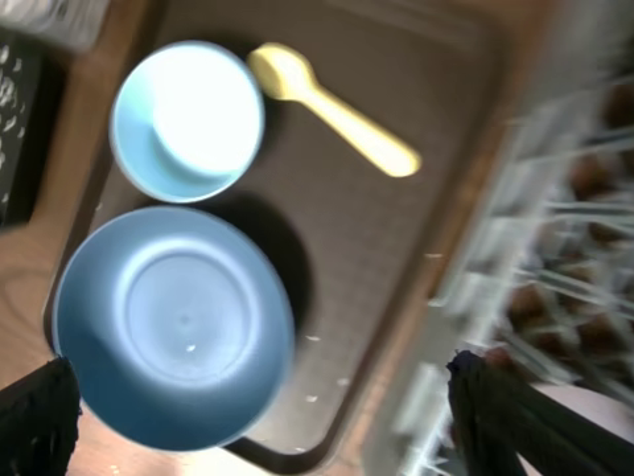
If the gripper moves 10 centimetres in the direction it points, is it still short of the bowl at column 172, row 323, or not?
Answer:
Yes
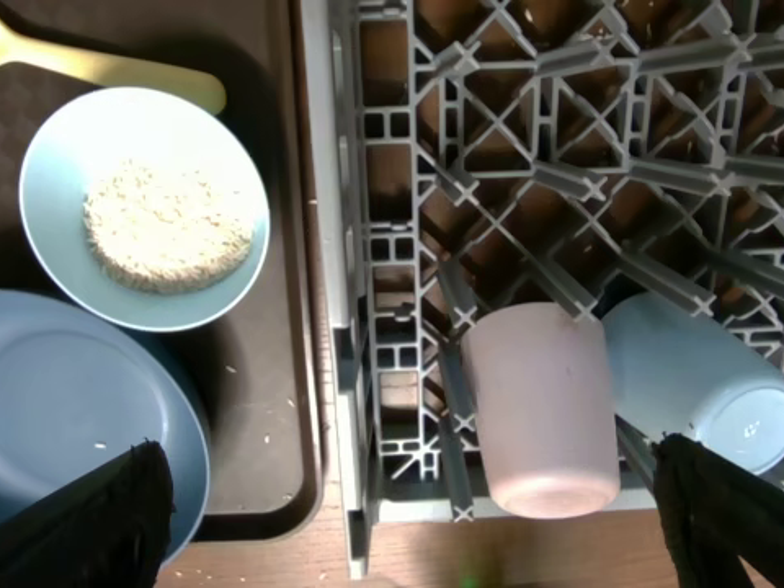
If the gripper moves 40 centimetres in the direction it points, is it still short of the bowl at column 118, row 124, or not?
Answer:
No
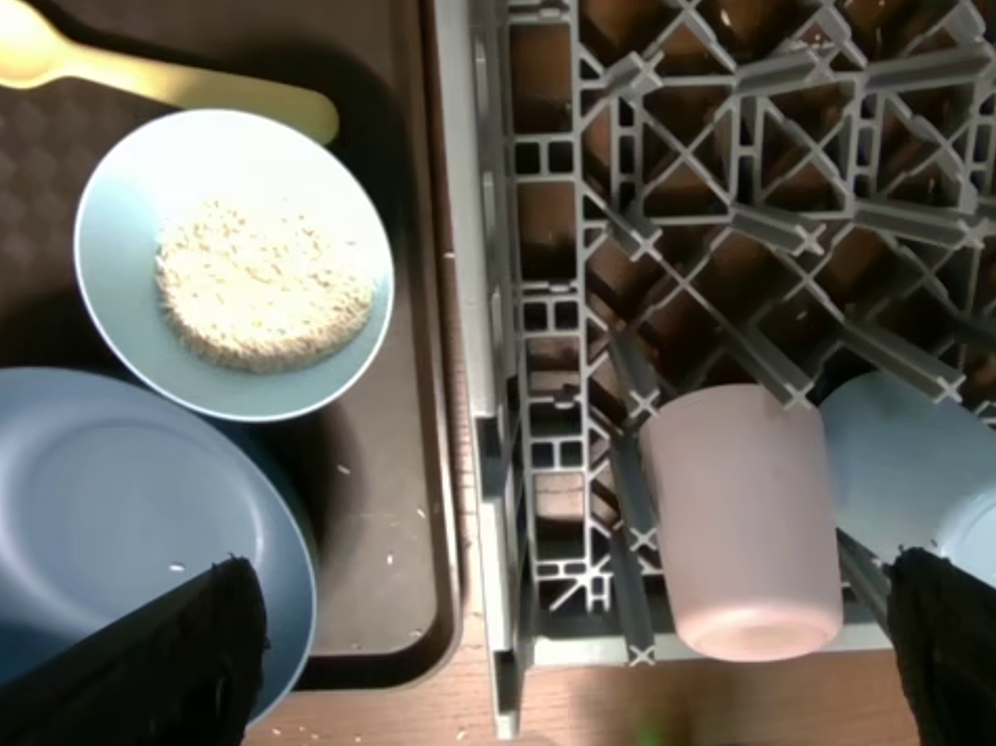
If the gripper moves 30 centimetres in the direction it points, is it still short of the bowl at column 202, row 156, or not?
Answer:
No
